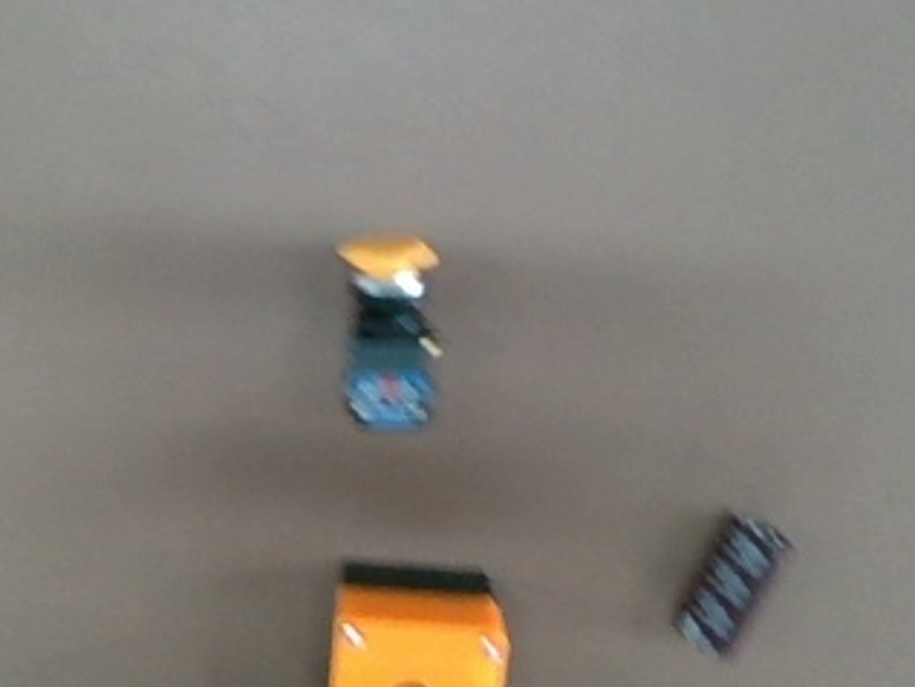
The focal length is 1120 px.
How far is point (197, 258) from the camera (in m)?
0.50
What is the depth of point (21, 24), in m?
0.48
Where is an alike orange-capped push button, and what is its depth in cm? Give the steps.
Position in the image: (419, 633)
Edges: (330, 671), (502, 685)
Apparent size = sqrt((502 - 330)**2 + (685 - 671)**2) = 173 px
Physical size ~ 7.4 cm
Distance from the camera = focal length * physical size / apparent size = 1120 * 7.4 / 173 = 47.9 cm
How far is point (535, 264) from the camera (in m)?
0.50
